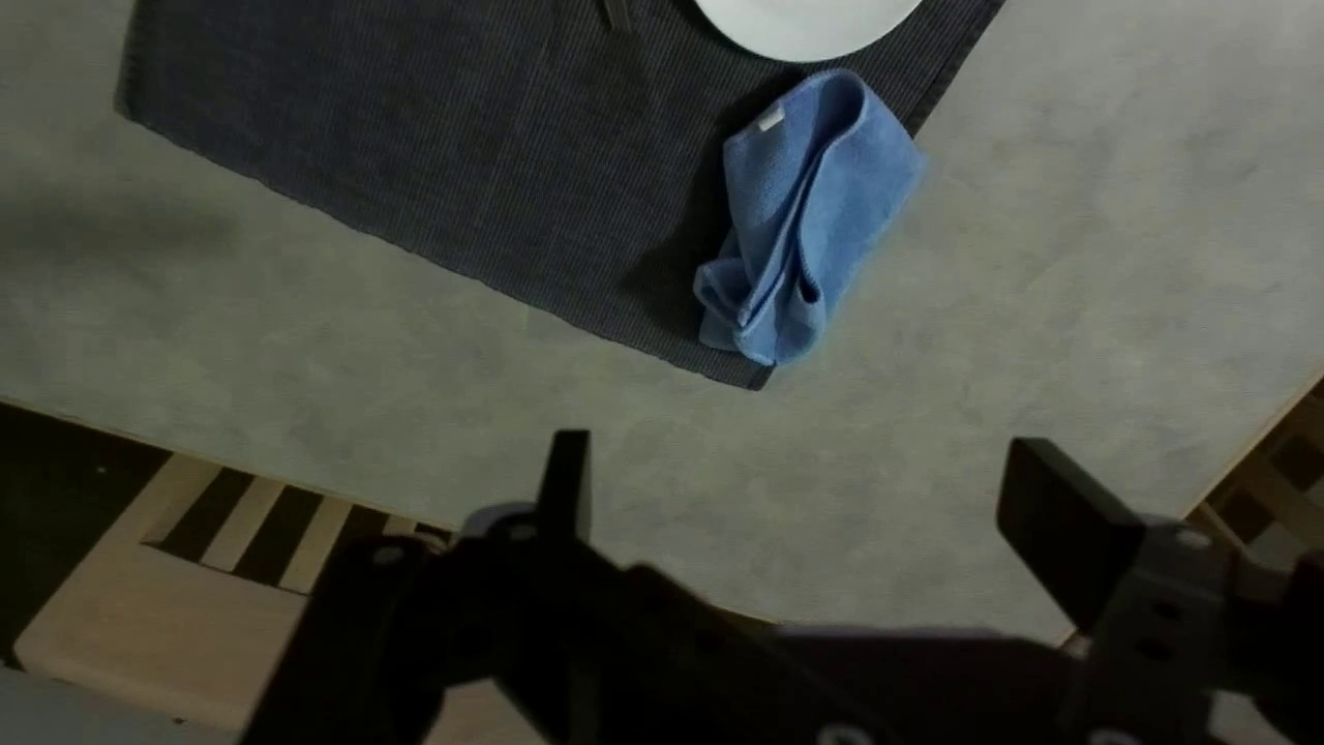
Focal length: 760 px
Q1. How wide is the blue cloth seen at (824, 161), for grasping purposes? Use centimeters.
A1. It measures about 10 centimeters.

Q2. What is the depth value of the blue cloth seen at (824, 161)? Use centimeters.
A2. That's 40 centimeters.

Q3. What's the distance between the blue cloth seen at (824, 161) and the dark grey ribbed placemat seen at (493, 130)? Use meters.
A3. Approximately 0.19 meters.

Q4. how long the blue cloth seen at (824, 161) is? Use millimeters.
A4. Probably 182 millimeters.

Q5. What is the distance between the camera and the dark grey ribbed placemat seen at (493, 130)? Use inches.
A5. Approximately 17 inches.

